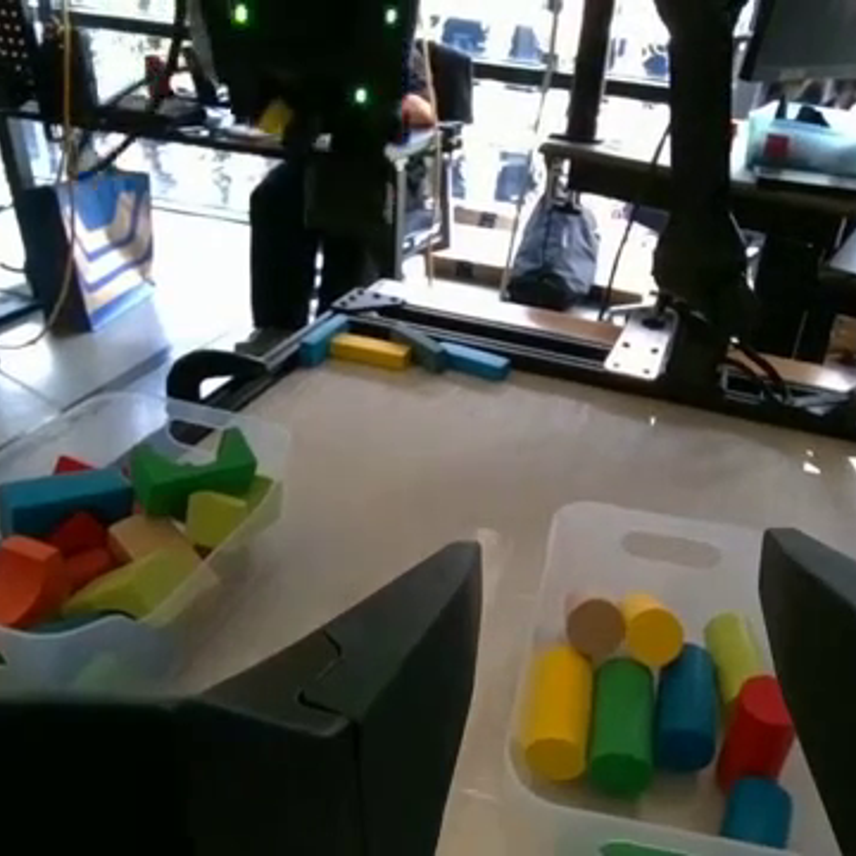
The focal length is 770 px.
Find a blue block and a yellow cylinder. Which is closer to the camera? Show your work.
Blue block: pixel (36, 502), depth ≈ 39.8 cm
Yellow cylinder: pixel (555, 738), depth ≈ 35.4 cm
Compare the depths: 35.4 < 39.8
Closer to the camera: yellow cylinder
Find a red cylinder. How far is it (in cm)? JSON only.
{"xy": [762, 733], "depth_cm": 33.8}
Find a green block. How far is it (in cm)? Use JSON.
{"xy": [165, 479], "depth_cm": 41.4}
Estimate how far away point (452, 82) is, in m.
2.667
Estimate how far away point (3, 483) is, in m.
0.404
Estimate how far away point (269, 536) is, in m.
0.508
